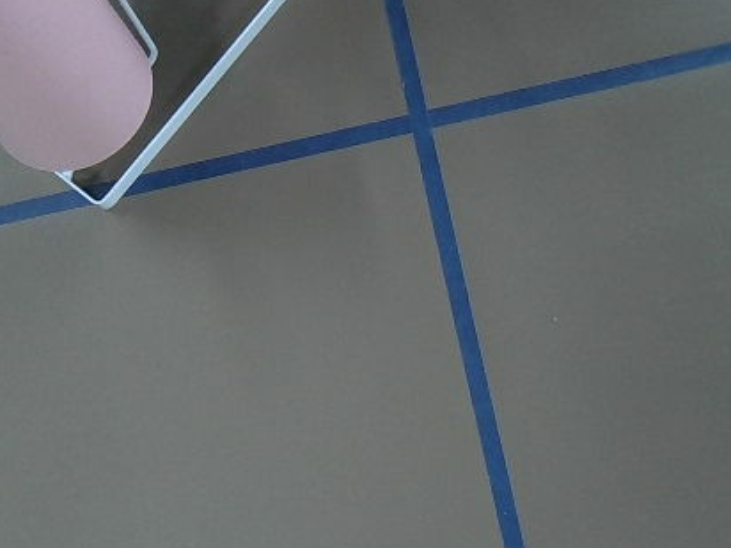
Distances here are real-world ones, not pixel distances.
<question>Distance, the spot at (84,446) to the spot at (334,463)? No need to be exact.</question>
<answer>Roughly 14 cm.</answer>
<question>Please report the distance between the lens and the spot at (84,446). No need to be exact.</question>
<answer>Roughly 45 cm from the viewpoint.</answer>
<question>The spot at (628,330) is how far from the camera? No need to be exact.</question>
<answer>I'd estimate 45 cm.</answer>
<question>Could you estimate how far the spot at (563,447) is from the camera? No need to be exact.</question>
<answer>It's about 44 cm away.</answer>
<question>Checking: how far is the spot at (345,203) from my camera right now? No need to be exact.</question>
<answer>46 cm.</answer>
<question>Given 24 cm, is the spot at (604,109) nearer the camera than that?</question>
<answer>nope</answer>
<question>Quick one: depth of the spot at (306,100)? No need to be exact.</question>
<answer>Approximately 46 cm.</answer>
